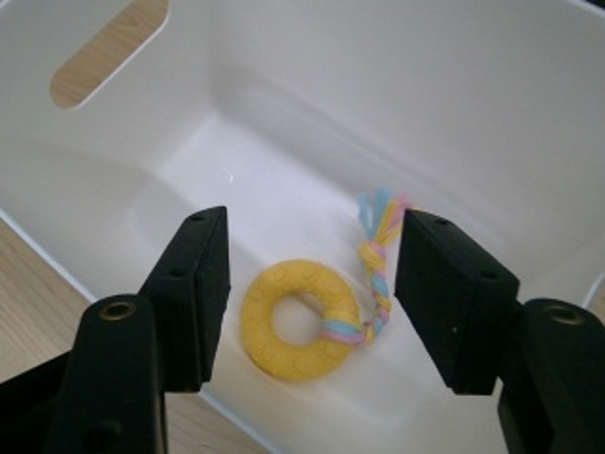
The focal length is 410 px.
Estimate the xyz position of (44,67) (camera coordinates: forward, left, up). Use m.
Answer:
(0.189, 0.123, 0.076)

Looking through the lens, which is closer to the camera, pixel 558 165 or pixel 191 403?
pixel 558 165

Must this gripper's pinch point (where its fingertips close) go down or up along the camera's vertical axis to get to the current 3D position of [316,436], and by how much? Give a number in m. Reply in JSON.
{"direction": "down", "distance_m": 0.114}

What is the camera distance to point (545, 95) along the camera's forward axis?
20.2cm

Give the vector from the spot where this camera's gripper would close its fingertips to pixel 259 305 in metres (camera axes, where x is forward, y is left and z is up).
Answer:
(0.137, 0.029, -0.041)

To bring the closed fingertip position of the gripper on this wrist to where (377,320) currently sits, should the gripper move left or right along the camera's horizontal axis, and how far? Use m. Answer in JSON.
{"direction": "right", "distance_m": 0.042}

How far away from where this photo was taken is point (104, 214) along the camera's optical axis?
0.864 ft

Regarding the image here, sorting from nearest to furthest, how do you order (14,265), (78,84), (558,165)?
(558,165)
(14,265)
(78,84)

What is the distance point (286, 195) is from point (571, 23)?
0.177 m

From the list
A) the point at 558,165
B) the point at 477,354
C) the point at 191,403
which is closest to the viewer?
the point at 477,354

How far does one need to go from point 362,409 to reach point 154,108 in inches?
9.00

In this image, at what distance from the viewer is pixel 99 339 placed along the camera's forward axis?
6.3 cm

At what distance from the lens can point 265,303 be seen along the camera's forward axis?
0.251 m

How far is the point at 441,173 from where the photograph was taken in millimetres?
269

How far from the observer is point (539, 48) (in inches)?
7.49

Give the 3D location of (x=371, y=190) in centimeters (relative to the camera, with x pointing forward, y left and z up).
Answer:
(28.4, -4.7, 2.5)

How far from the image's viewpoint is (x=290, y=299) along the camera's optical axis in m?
0.260

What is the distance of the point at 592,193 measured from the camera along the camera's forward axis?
0.701 feet

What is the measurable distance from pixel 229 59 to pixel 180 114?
2.04 inches

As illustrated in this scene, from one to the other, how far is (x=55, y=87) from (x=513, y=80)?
1.062 feet

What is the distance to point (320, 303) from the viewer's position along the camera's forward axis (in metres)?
0.255

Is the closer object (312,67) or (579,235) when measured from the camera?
(579,235)

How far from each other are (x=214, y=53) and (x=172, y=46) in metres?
0.038

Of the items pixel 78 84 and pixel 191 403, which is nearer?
pixel 191 403

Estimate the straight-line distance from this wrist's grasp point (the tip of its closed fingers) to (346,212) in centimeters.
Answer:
17.3

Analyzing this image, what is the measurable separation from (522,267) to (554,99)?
109 millimetres

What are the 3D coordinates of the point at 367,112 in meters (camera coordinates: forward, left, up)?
(0.272, -0.042, 0.075)
